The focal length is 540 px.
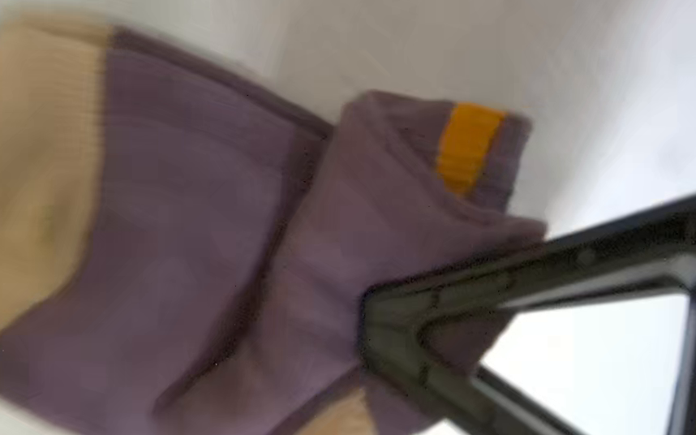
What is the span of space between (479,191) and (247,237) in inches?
2.09

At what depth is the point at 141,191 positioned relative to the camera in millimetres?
120

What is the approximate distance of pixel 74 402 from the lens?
0.12m

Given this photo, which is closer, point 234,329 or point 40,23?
point 40,23

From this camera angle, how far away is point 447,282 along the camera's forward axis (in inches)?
4.80

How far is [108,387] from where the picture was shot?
0.398ft

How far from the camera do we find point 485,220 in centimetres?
12.3

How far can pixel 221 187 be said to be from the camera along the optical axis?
0.420 ft

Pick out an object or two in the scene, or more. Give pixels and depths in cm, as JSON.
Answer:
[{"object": "purple sock", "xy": [173, 295], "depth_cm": 12.5}]

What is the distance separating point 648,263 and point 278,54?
3.39 inches

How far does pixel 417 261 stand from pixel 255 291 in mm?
40

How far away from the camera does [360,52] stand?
14.6 cm

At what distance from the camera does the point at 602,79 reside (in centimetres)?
18.7

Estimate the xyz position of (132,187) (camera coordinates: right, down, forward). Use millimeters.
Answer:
(-50, -7, 119)

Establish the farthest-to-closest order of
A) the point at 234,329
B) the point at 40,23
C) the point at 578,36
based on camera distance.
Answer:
the point at 578,36, the point at 234,329, the point at 40,23

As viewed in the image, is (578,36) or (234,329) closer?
(234,329)

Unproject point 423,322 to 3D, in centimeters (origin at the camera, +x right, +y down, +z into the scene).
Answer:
(1.5, 2.2, 12.1)

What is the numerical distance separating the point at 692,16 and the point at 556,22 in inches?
2.09
